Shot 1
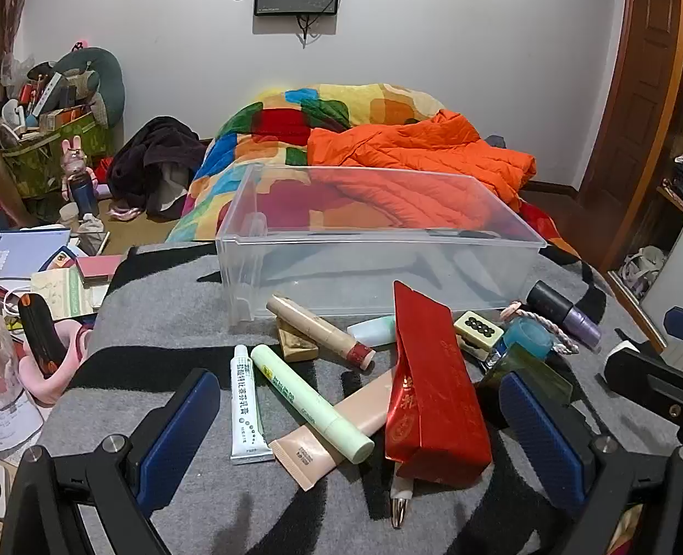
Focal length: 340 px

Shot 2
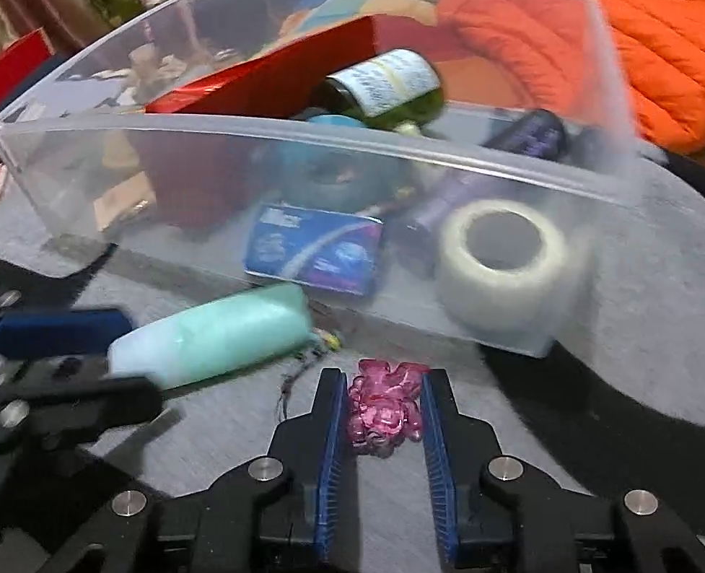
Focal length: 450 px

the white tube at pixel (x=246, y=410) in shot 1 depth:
0.18 meters
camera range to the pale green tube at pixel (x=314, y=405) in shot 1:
0.18 meters
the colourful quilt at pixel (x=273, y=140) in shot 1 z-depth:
0.80 meters
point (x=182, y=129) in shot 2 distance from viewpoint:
0.11 meters
